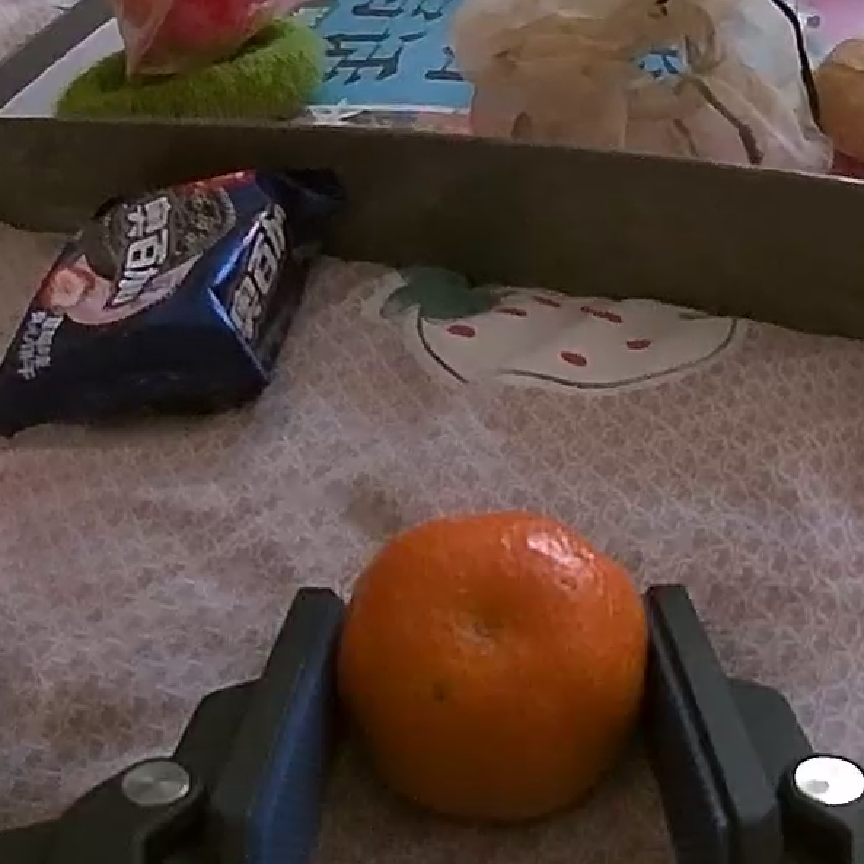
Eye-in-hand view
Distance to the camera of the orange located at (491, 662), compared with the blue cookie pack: closer.
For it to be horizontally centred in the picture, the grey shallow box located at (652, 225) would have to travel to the left.
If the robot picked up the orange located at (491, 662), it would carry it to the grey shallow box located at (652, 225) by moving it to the right in the frame.
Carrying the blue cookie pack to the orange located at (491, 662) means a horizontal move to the right in the frame.
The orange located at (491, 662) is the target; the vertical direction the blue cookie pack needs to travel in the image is down.
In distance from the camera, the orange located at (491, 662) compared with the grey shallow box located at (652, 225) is closer.
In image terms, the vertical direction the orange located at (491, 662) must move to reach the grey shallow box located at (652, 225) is up.
